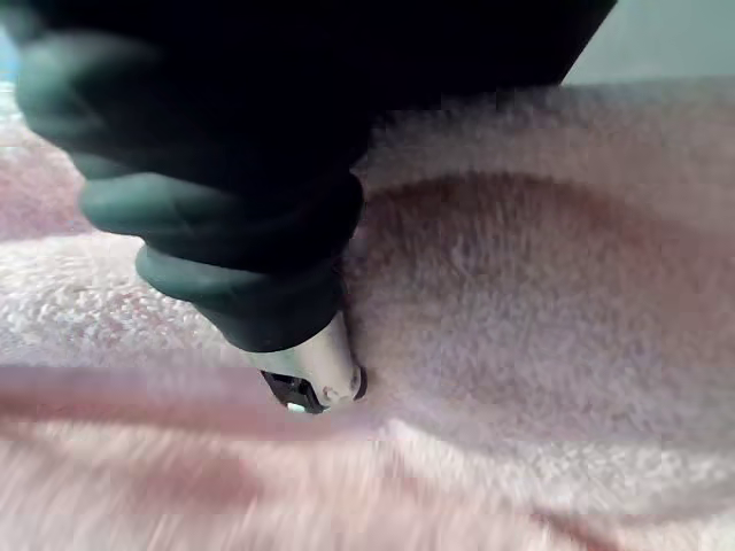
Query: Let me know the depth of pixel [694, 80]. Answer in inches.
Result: Roughly 2.8 inches.
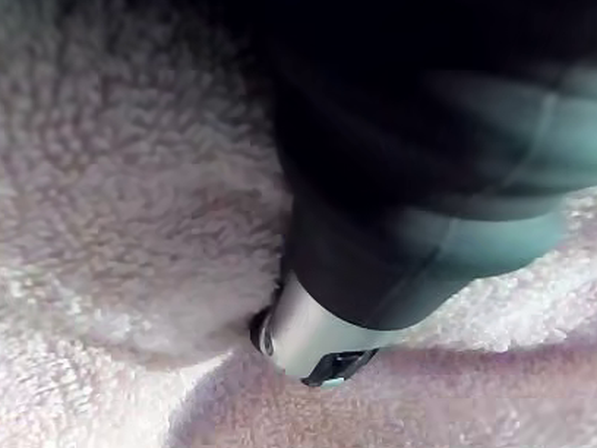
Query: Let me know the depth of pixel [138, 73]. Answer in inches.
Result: Roughly 3.5 inches.
